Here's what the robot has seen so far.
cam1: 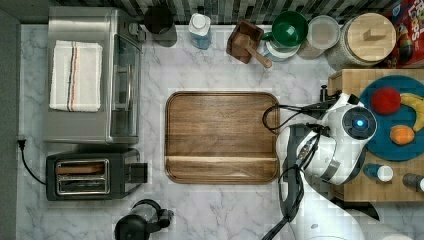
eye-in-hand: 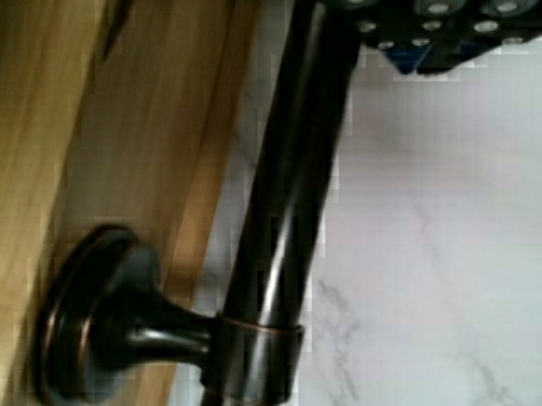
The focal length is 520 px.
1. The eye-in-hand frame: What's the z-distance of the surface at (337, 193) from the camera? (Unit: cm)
25.6 centimetres
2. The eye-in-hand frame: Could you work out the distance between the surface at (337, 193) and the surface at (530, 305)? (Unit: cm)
10.6 centimetres
